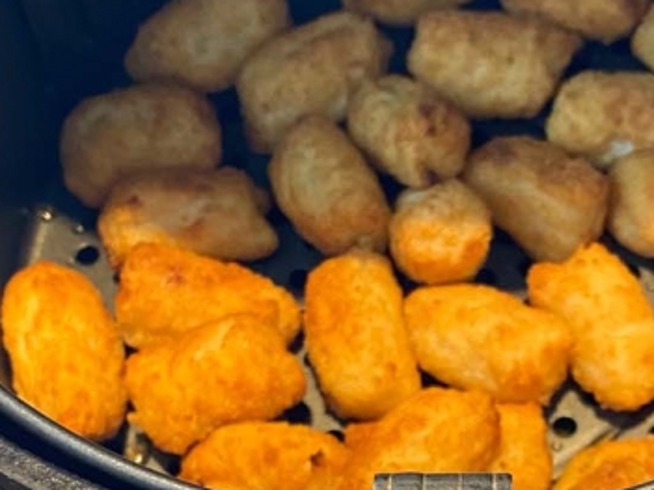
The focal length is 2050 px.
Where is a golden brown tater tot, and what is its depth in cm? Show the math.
Position in the image: (64, 351)
Edge pixels: (30, 267), (105, 440)
Size in pixels = √((105 − 30)² + (440 − 267)²) = 189 px
True size ≈ 3.5 cm
Distance = focal length × true size ÷ size in pixels = 2050 × 3.5 ÷ 189 = 38.0 cm
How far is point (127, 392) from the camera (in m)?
0.385
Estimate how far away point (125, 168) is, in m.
0.407
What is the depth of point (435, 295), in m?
0.394
